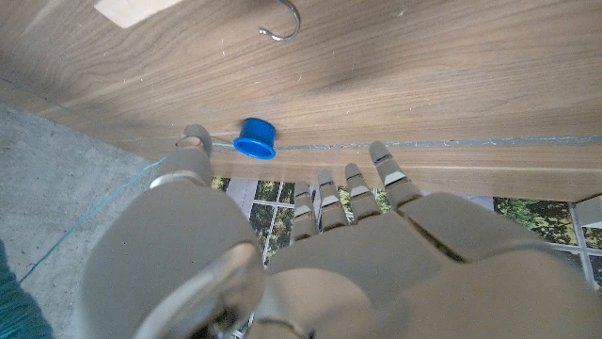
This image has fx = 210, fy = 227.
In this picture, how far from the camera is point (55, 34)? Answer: 29.3 cm.
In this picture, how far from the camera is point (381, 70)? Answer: 23.3 cm.
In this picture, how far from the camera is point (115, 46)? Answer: 28.9 cm.
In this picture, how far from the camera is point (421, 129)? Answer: 31.5 cm.
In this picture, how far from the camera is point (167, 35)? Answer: 25.2 cm.
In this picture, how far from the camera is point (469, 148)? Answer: 33.2 cm.
